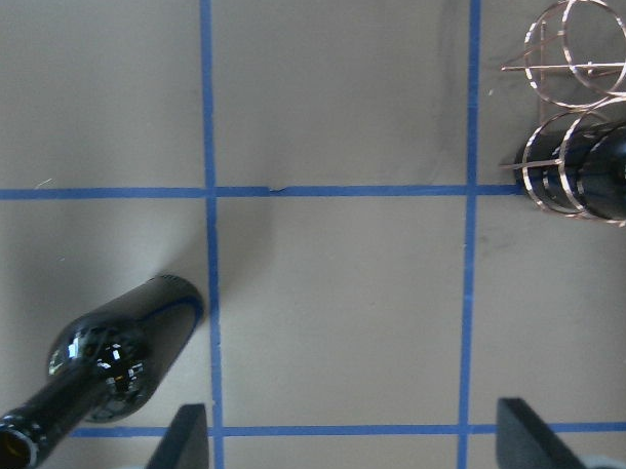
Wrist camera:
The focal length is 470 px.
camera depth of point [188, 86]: 43.2 centimeters
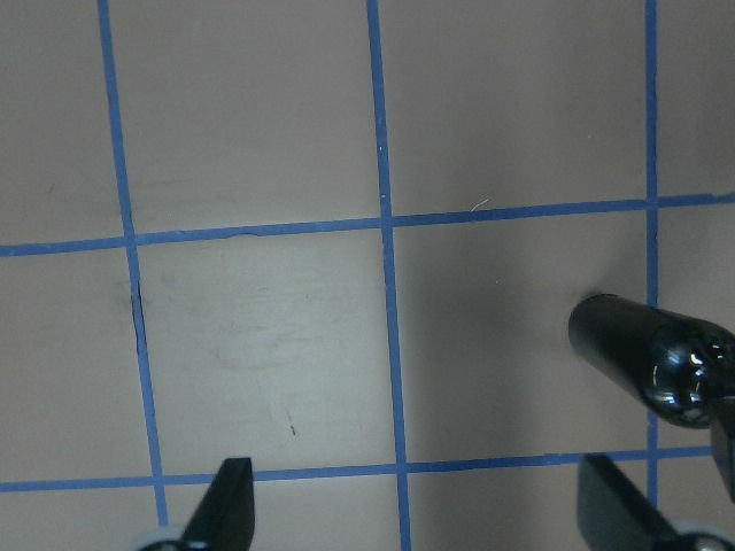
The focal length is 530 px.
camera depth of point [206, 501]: 12.0 centimeters
